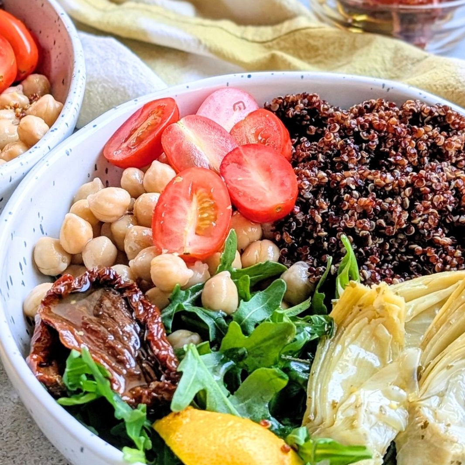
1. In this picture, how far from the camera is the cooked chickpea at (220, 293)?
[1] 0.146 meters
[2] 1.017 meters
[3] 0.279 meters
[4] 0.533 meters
3
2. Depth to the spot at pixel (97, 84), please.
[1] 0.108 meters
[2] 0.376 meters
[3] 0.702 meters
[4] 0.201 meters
2
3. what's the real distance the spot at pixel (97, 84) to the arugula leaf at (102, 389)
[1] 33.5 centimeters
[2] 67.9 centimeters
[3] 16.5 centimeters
3
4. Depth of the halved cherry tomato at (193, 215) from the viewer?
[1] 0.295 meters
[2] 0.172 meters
1
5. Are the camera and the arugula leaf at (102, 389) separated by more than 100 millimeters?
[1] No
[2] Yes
2
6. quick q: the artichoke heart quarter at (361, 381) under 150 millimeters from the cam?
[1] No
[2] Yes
1
